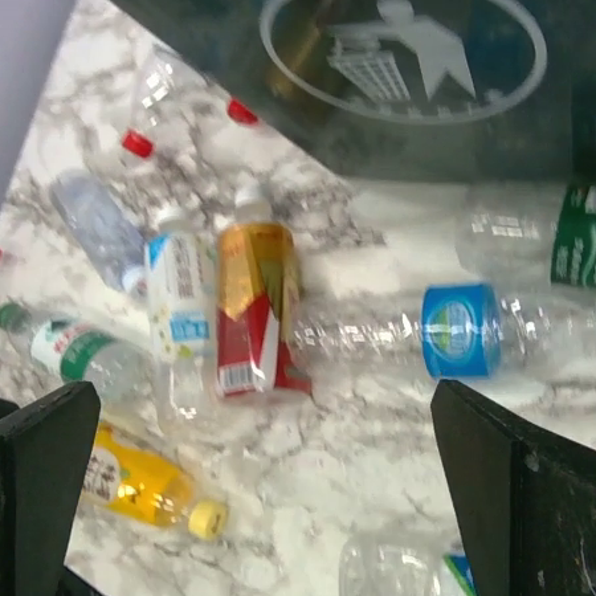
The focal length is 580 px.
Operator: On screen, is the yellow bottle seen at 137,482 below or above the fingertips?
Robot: Below
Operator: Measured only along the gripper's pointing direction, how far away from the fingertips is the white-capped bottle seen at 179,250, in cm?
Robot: 28.7 centimetres
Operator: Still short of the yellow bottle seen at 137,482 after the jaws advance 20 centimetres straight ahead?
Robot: Nope
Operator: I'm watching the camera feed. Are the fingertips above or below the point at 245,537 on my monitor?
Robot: Above
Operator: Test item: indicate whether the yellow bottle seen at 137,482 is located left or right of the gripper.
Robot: Left
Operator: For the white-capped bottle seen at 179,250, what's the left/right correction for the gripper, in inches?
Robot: Left by 3.3 inches
